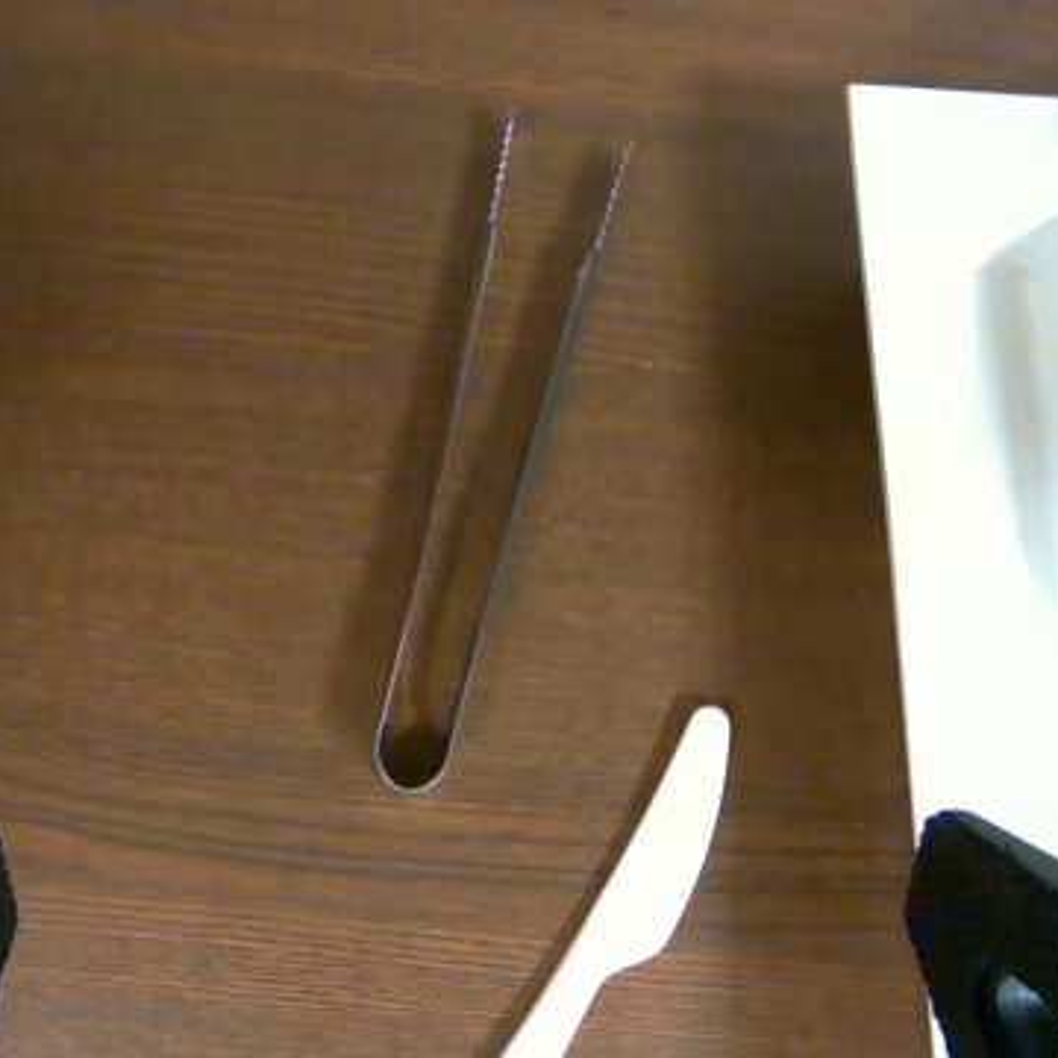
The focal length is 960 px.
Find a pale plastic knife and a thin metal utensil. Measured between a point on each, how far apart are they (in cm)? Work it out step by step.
Pale plastic knife: pixel (624, 936), depth ≈ 27.2 cm
Thin metal utensil: pixel (427, 739), depth ≈ 28.6 cm
Difference in the image plane ≈ 7.8 cm
Depth difference = 28.6 − 27.2 = 1.4 cm
Straight-line distance = √(difference in the image plane² + depth difference²) = √(7.8² + 1.4²) = 7.9 cm
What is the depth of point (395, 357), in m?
0.318
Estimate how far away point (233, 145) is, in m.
0.337
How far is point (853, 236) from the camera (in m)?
0.336
